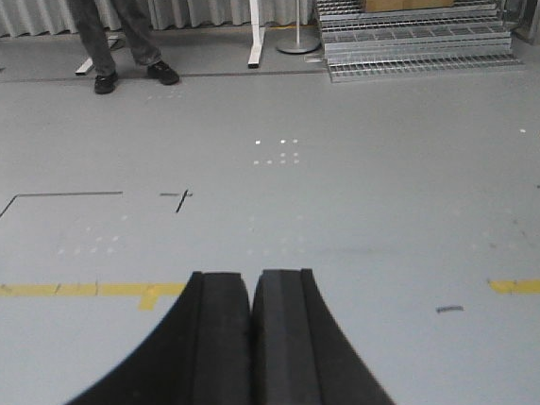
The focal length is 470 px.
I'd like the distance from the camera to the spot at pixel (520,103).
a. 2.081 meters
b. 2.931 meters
a
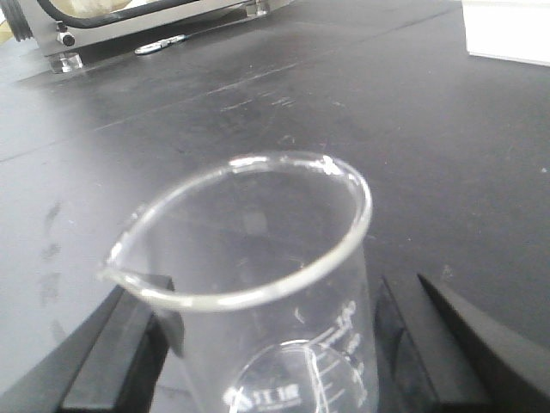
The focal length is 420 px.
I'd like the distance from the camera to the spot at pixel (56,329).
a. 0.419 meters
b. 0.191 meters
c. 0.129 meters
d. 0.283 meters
b
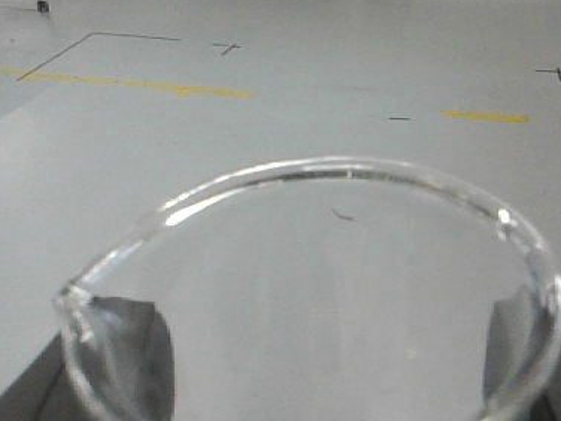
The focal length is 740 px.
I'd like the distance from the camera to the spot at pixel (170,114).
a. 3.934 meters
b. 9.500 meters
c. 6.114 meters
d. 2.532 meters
d
